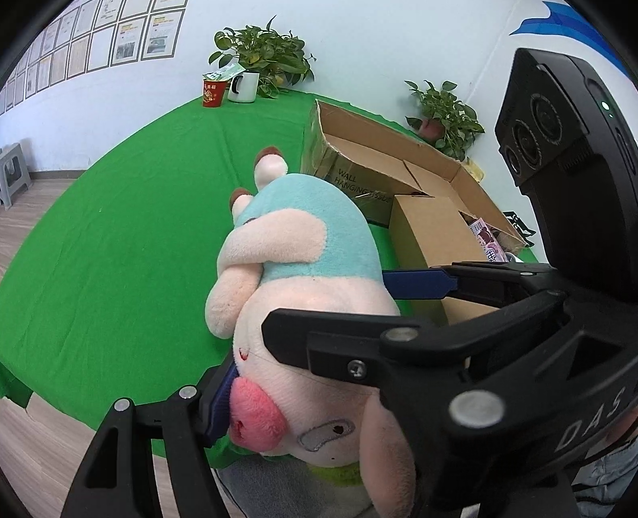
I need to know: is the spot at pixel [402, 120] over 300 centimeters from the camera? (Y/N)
N
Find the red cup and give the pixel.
[212, 94]
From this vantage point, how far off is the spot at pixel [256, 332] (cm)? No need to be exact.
About 9 centimeters
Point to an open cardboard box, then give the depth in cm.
[359, 137], 64 centimeters
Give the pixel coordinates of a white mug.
[243, 87]
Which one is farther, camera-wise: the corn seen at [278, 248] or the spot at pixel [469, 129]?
I can't spot any corn.
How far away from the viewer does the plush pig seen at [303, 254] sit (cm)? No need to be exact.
About 12 centimeters
